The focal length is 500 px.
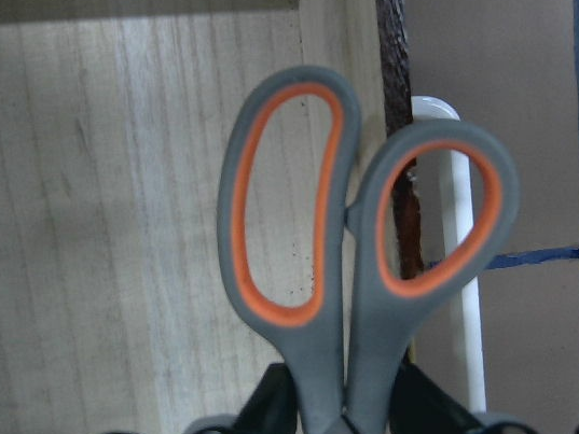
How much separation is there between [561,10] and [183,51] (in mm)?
268

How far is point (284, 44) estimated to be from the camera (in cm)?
20.8

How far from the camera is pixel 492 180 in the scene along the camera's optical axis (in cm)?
13.6

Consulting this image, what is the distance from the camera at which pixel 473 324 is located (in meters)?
0.194

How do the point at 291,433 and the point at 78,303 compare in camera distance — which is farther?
the point at 78,303

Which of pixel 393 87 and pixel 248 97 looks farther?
pixel 248 97

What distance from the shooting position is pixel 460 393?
0.203 metres

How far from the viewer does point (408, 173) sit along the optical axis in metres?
0.150

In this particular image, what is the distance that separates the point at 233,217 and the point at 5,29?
11.5 centimetres

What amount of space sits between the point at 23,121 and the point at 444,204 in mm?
167

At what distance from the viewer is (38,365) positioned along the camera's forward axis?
8.19 inches

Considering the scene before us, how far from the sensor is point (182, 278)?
0.212m

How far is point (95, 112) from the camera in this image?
201 mm

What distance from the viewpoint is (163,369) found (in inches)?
8.44

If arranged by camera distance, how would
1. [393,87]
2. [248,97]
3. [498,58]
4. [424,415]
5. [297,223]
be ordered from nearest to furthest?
[424,415], [393,87], [248,97], [297,223], [498,58]

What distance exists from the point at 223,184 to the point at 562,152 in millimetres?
265

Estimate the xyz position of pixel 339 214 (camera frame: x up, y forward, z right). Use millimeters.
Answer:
(1, 137, 14)

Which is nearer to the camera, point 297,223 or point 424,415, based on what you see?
point 424,415

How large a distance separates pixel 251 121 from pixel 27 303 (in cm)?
11.7

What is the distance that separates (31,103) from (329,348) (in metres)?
0.150

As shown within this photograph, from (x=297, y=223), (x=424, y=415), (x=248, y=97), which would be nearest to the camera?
(x=424, y=415)

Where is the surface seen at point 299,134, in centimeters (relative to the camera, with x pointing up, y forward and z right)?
(3.6, 21.4, 0.4)

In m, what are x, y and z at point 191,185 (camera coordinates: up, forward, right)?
(0.013, 0.210, -0.041)
